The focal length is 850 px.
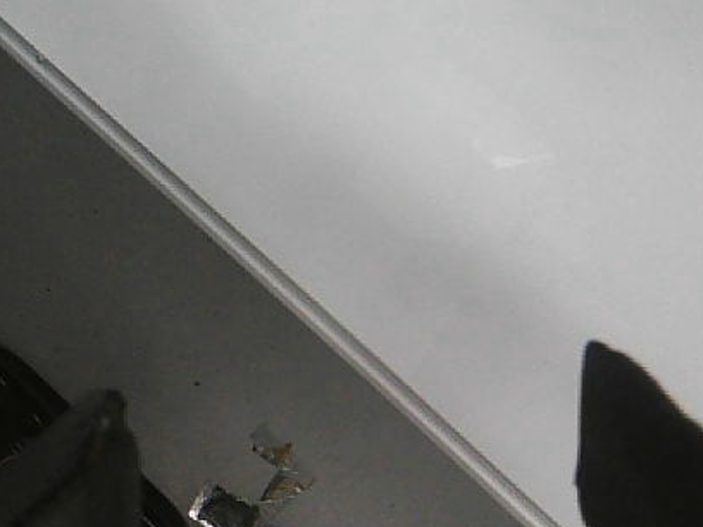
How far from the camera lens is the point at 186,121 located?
43.7 cm

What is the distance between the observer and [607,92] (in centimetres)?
30.3

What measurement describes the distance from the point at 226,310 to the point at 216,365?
74 mm

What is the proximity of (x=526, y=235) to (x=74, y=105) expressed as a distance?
26.8cm

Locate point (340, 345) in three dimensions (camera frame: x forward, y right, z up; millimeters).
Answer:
(455, -6, -43)

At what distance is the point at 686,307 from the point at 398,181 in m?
0.130

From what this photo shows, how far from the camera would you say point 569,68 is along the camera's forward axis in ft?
1.005

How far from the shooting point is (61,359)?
112.6 centimetres

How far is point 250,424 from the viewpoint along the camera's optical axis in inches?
44.28

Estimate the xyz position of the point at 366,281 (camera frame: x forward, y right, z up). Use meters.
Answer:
(0.426, 0.007, -0.009)

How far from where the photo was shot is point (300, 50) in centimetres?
37.0

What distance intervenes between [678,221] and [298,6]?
0.580ft

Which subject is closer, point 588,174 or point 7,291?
point 588,174

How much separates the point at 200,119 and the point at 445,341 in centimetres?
16.7

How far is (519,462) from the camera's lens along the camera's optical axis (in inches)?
17.00

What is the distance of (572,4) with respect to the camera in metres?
0.293

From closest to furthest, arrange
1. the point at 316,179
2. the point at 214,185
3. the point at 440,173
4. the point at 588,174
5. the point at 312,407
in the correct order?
the point at 588,174 < the point at 440,173 < the point at 316,179 < the point at 214,185 < the point at 312,407

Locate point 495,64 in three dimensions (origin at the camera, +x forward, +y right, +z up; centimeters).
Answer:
(32.2, 5.5, 7.6)

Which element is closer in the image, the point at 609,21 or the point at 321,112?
the point at 609,21

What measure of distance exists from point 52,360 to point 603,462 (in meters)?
1.106

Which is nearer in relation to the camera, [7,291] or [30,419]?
[30,419]

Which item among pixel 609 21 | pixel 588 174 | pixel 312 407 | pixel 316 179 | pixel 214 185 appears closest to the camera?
pixel 609 21

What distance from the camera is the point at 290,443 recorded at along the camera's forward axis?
1122 millimetres
